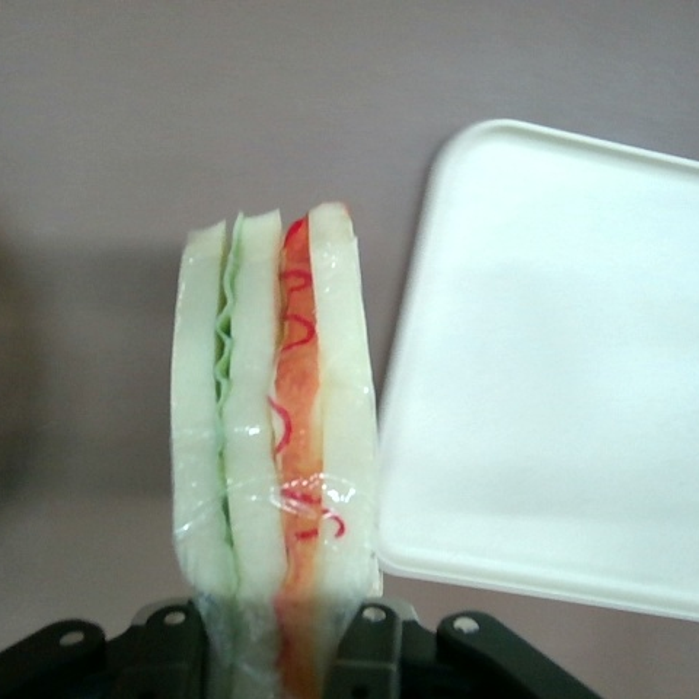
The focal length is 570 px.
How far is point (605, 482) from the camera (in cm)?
33.9
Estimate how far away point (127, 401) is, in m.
0.33
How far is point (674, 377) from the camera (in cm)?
32.5
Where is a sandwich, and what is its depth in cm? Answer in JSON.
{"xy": [275, 436], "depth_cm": 11.6}
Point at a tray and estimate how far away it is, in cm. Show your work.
Pixel: (589, 364)
Edge pixels: (589, 603), (658, 154)
Apparent size = √((658 - 589)² + (603 - 154)²) = 454 px
Physical size ≈ 27.2 cm
Distance = focal length · physical size / apparent size = 570 · 27.2 / 454 = 34.1 cm
